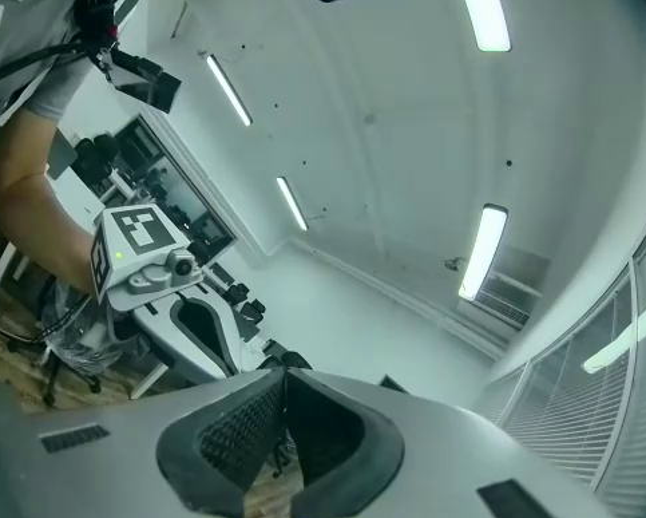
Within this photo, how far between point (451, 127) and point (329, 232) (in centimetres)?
321.4

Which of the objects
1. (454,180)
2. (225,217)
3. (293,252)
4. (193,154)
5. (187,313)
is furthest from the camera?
(293,252)

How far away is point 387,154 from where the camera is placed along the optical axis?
2.372 m

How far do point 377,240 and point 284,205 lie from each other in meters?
2.372

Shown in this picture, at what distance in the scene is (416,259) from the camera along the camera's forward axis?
10.614ft

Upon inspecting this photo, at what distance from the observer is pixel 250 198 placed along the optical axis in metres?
4.598

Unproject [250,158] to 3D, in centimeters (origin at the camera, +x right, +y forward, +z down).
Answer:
(-150.4, 399.9, -222.8)

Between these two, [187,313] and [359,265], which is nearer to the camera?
[187,313]

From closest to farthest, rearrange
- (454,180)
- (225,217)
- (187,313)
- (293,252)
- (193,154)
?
(187,313), (454,180), (193,154), (225,217), (293,252)

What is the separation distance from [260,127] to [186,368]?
13.833 feet

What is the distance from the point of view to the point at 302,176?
381.0 centimetres

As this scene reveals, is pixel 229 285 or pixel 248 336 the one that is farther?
pixel 229 285

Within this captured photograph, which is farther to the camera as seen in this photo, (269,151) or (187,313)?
(269,151)

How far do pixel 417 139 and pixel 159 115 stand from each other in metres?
4.421

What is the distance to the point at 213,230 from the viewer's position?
451.1cm

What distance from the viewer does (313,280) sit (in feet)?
14.631

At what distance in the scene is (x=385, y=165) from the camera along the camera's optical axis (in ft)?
8.207

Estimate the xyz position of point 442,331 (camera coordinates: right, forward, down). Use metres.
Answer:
(1.896, 2.909, 1.085)

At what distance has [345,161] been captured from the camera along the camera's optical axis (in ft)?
9.577

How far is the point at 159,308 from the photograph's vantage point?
13.5 centimetres

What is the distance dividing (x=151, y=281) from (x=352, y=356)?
3493mm

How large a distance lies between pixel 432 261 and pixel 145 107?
582.5 centimetres

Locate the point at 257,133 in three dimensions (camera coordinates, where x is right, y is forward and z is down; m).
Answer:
(-1.171, 3.433, -2.452)
